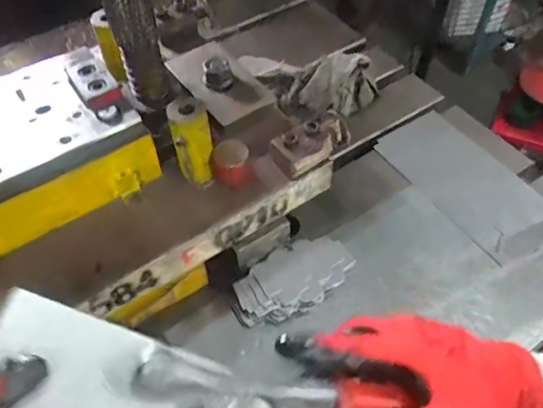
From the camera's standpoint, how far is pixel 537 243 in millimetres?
640

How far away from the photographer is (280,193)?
577 mm

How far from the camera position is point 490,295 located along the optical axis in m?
0.613

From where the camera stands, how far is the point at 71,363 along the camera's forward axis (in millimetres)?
297

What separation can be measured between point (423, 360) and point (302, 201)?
314 millimetres

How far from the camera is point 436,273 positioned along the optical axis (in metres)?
0.634

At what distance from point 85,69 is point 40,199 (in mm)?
153

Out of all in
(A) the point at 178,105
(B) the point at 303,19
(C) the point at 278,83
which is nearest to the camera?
(A) the point at 178,105

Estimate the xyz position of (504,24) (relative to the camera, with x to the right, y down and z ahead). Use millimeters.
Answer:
(1200, -926, 2554)

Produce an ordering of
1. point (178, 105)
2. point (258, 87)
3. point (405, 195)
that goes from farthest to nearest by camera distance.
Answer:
point (405, 195), point (258, 87), point (178, 105)

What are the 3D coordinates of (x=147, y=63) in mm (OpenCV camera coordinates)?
(-135, -154, 542)

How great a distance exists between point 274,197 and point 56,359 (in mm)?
327

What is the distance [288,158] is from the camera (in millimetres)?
547

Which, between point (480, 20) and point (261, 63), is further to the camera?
point (480, 20)

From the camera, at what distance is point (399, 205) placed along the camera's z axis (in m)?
0.702

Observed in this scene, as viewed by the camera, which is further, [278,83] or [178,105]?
[278,83]

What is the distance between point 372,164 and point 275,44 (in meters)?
0.359

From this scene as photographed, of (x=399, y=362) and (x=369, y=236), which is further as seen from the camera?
(x=369, y=236)

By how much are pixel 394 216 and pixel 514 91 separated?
1.979 feet

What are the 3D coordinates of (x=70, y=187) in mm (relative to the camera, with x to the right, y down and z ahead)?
(-211, -18, 521)

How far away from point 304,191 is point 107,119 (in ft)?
0.772

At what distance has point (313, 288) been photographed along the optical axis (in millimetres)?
584

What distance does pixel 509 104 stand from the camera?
3.673 feet
